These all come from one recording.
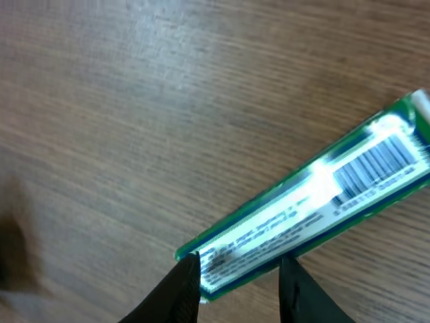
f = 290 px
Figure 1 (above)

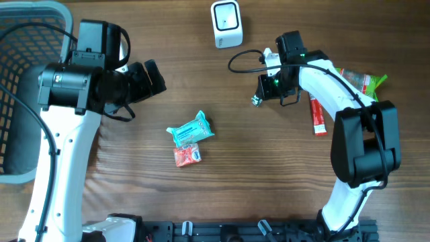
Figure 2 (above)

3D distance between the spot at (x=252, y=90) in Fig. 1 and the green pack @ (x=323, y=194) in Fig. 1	55 millimeters.
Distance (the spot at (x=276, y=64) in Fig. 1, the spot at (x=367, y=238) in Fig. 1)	78 millimeters.
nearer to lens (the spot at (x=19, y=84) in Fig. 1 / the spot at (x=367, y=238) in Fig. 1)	The spot at (x=367, y=238) in Fig. 1.
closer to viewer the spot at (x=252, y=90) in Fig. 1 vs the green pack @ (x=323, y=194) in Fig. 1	The green pack @ (x=323, y=194) in Fig. 1.
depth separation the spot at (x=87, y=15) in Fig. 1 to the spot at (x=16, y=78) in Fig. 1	27 millimeters.
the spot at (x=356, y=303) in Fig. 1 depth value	119 millimeters.
